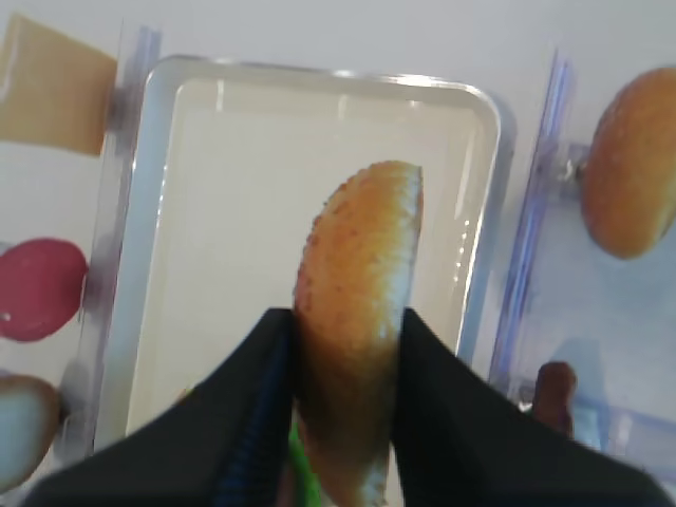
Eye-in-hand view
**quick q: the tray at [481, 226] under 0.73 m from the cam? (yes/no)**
yes

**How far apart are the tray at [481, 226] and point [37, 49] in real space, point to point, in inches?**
12.6 in

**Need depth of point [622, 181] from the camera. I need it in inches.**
8.8 in

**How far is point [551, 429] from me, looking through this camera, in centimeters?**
7.0 cm

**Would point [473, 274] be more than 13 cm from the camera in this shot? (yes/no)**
yes

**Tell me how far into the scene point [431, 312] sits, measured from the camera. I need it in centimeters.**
33.7 cm

